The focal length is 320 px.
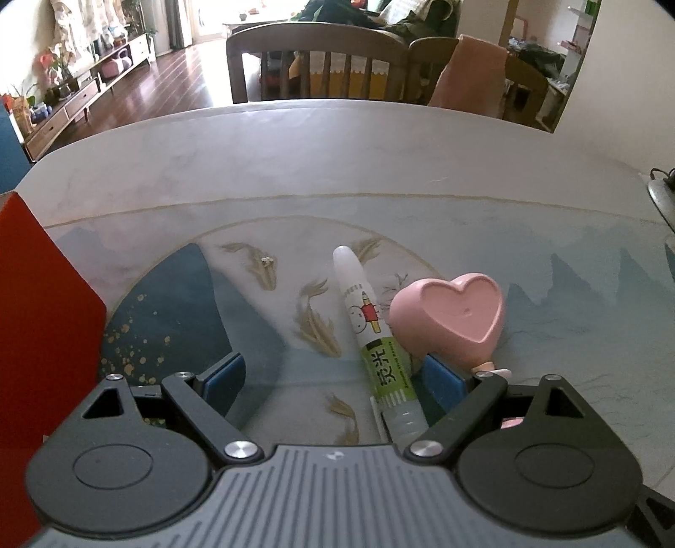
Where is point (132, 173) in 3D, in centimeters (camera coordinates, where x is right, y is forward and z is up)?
(-19.5, 24.4, 10.7)

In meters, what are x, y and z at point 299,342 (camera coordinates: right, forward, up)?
(-0.020, 0.167, -0.030)

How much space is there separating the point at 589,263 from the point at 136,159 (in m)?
0.44

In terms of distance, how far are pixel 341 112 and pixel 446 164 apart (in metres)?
0.13

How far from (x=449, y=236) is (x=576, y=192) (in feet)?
0.72

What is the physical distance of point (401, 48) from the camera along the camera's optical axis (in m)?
0.55

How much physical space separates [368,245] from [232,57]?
0.70m

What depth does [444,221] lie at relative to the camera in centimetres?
22.5

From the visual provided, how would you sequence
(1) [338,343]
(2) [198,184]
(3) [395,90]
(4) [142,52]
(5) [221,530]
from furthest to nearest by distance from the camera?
(4) [142,52] → (3) [395,90] → (2) [198,184] → (1) [338,343] → (5) [221,530]

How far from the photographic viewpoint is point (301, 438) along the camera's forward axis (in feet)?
0.45

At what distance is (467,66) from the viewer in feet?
2.03

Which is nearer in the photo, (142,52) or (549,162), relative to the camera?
(549,162)

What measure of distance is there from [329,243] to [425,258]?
6.4 centimetres

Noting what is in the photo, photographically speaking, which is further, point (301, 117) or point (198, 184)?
point (301, 117)

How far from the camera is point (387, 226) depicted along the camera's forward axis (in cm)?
21.7

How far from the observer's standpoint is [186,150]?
0.859ft

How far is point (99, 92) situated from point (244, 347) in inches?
124.32

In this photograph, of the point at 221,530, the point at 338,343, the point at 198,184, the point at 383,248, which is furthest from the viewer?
the point at 198,184

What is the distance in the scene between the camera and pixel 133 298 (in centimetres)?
17.3

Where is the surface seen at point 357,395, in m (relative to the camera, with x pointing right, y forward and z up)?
(0.010, 0.152, -0.055)

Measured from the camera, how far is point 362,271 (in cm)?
18.2

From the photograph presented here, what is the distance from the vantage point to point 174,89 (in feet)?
6.78

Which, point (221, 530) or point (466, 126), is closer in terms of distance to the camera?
point (221, 530)
